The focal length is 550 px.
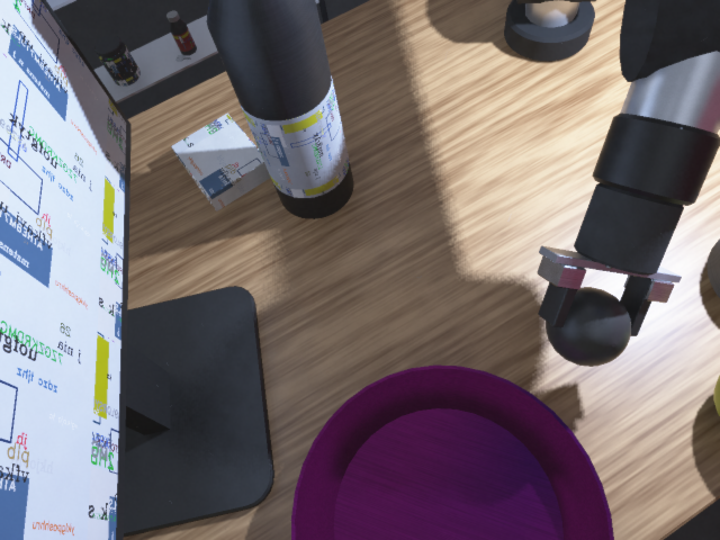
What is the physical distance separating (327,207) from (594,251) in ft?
0.98

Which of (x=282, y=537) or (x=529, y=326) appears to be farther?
(x=529, y=326)

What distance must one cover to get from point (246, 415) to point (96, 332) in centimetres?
16.6

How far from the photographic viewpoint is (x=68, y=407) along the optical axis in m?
0.34

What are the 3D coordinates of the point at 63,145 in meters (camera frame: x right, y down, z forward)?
(-0.223, -0.093, 0.412)

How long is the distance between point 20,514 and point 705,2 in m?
0.47

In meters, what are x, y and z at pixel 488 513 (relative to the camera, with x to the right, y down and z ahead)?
(0.106, 0.200, 0.450)

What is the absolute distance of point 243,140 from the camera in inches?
25.47

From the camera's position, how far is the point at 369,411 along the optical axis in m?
0.48

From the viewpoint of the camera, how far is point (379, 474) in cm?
47.4

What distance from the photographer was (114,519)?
1.197ft

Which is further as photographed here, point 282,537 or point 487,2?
point 487,2

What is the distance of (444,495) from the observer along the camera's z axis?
0.46 metres

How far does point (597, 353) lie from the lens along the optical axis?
0.40 m

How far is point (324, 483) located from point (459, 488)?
0.11 metres

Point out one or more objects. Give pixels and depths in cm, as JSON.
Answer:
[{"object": "ball", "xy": [592, 329], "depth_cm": 39.3}, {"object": "monitor", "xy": [82, 326], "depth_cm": 38.1}, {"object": "box", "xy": [222, 161], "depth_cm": 63.5}]

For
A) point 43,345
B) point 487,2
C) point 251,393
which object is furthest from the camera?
point 487,2

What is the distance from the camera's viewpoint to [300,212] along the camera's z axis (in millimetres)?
607
